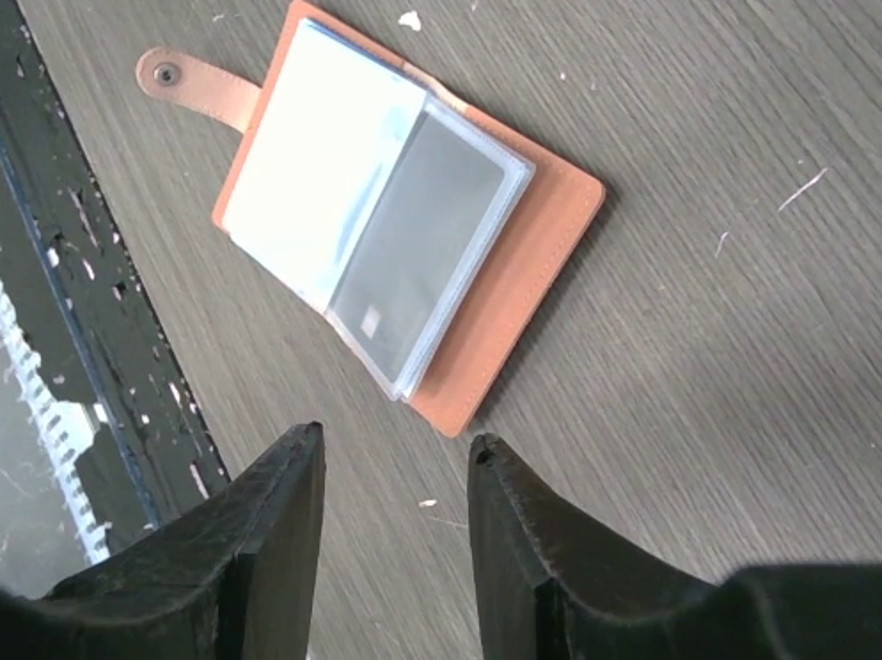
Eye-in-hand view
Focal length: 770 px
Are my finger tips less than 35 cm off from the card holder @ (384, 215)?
Yep.
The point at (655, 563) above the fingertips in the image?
Nope.
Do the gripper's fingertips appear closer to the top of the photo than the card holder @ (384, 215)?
Nope.
